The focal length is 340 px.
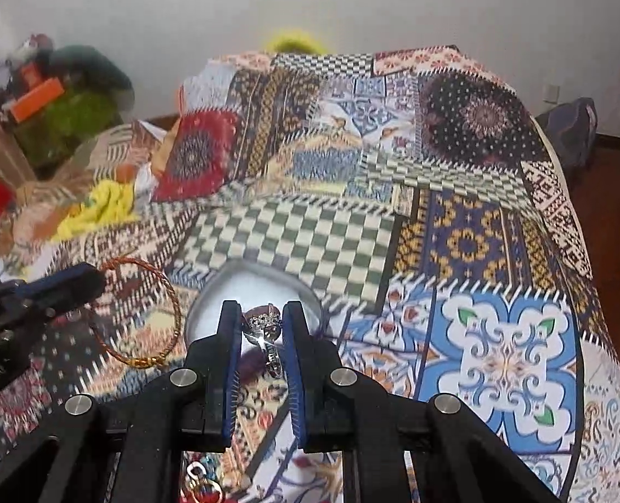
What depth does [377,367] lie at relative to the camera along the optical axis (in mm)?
233

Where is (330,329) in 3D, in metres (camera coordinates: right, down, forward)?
(0.017, 0.061, 0.261)

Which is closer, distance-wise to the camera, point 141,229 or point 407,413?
point 407,413

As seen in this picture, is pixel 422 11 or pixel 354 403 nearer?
pixel 354 403

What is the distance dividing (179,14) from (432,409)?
166.7 cm

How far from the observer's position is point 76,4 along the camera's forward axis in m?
1.080

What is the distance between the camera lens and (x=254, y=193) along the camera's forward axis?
401mm

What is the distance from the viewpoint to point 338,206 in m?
0.338

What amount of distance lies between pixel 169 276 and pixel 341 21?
130.4 cm

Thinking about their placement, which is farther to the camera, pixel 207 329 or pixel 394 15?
pixel 394 15

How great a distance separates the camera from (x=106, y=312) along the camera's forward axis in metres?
0.291

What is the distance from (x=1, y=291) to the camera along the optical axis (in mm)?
128

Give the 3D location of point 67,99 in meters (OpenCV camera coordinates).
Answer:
(-1.131, -0.723, 1.185)

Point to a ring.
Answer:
(264, 330)

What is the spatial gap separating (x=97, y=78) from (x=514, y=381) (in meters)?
1.874

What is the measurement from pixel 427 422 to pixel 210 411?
0.049 meters

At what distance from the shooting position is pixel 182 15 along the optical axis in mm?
1174

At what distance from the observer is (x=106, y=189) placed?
0.634m
